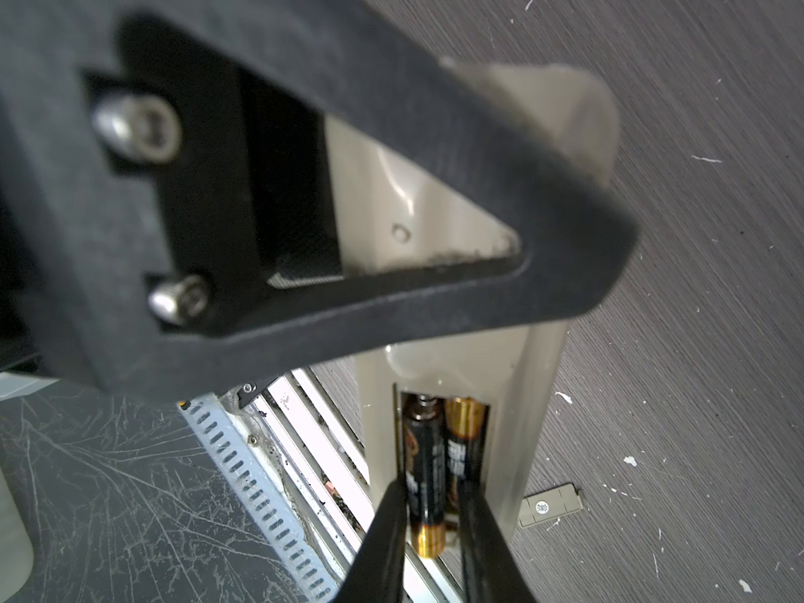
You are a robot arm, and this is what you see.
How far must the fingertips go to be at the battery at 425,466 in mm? 18
